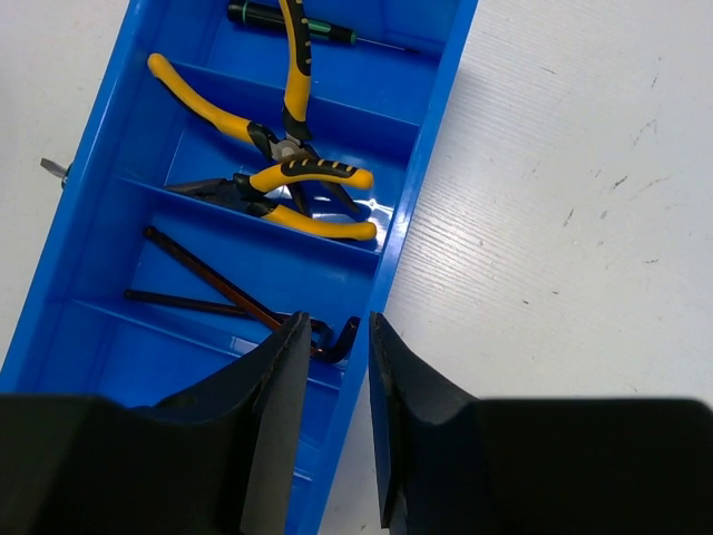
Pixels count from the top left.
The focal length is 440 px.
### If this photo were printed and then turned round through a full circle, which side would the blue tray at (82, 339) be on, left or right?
left

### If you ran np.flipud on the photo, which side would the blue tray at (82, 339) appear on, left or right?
left

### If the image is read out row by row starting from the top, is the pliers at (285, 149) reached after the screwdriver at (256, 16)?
yes

